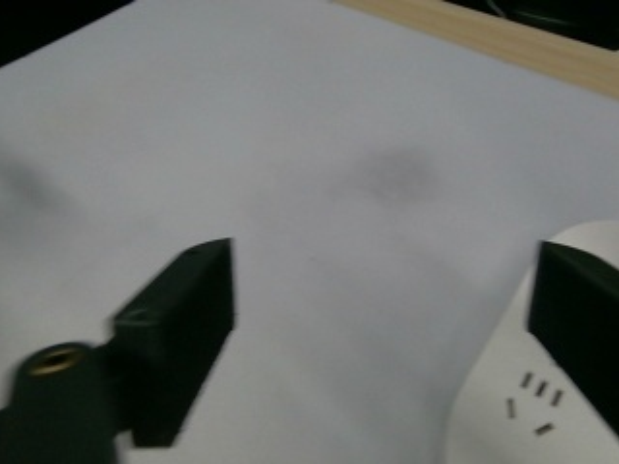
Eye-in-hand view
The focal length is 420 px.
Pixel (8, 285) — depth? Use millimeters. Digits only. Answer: 289
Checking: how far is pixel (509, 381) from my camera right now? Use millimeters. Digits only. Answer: 171
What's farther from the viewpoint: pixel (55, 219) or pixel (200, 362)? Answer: pixel (55, 219)
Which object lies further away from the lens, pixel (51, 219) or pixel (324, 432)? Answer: pixel (51, 219)
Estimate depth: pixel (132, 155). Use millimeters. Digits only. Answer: 346
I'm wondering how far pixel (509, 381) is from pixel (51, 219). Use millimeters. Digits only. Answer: 318
